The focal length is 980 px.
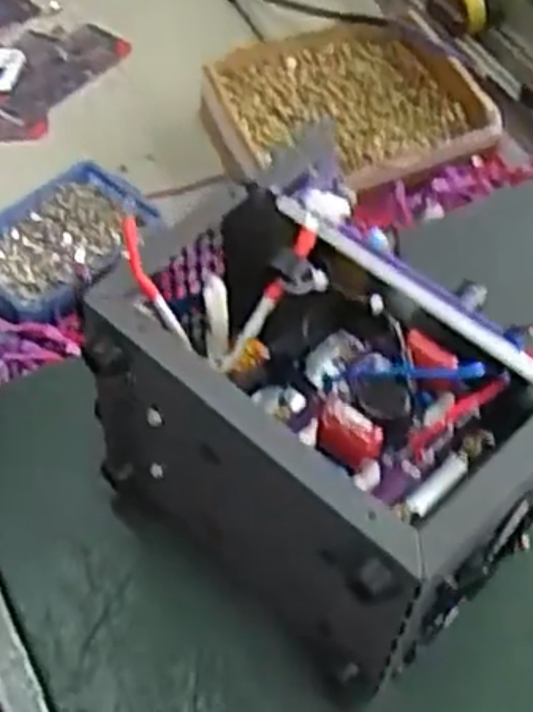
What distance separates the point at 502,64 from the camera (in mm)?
930

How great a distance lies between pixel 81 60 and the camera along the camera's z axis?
3.245 feet

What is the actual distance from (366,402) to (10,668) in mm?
245

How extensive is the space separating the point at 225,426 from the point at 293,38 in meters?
0.612

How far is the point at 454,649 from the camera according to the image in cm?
51.5

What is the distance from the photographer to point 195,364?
1.469ft

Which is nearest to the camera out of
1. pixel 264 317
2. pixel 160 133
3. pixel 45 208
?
pixel 264 317

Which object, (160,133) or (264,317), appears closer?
(264,317)

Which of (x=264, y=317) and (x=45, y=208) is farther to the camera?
(x=45, y=208)

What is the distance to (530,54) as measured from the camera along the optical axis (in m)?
0.918

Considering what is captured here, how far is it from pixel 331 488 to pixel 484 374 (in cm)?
10.0

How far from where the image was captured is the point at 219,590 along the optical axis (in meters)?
0.535

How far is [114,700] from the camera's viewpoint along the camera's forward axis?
1.633 ft

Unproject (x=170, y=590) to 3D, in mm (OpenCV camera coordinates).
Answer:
(-54, 132, 536)

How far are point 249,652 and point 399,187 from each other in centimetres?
46.5

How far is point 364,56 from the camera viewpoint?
3.082 feet

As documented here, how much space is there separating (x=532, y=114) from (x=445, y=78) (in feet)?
0.278

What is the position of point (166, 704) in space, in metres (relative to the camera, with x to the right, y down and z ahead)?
(-0.052, 0.183, 0.497)

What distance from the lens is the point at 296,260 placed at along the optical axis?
1.573ft

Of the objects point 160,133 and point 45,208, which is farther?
point 160,133

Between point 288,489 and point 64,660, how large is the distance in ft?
0.605

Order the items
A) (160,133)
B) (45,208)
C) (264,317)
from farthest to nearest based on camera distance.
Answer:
(160,133), (45,208), (264,317)

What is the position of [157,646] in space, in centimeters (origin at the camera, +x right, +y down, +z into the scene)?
(-5.9, 15.8, 51.7)
